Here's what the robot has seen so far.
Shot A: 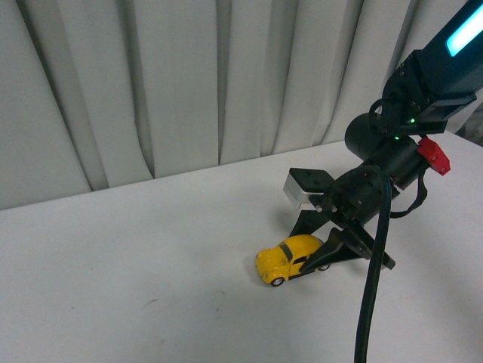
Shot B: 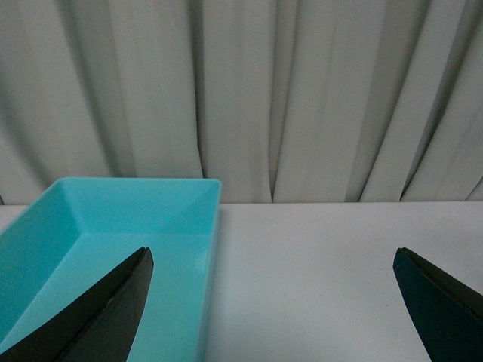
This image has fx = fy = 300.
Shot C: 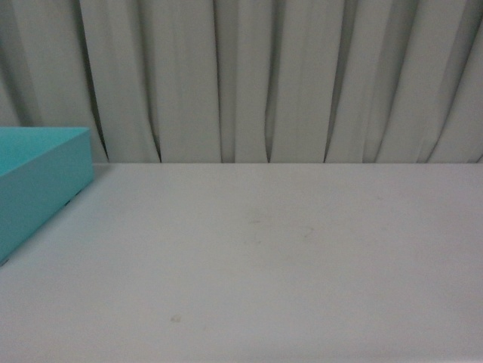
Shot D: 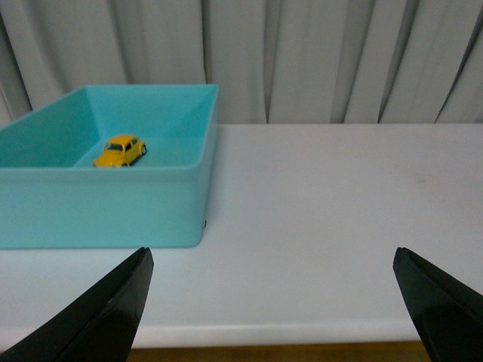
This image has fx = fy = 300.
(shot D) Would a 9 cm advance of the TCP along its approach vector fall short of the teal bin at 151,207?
yes
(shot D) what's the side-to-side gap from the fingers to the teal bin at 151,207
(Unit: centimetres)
I'd say 9.8 cm left.
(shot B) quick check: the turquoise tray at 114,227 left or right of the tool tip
The answer is left.
